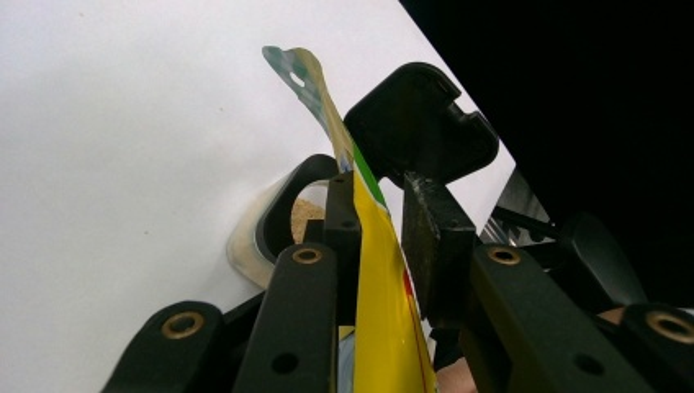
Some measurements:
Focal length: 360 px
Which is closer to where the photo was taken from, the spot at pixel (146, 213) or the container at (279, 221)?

The container at (279, 221) is closer.

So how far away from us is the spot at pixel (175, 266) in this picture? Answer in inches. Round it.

Looks like 9 in.

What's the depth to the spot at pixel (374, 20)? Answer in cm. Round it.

The camera is 40 cm from the spot at pixel (374, 20).

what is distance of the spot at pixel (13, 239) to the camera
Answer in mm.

It's about 194 mm away.

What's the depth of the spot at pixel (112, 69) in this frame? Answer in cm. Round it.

Around 24 cm.

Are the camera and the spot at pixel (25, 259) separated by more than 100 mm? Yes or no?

yes

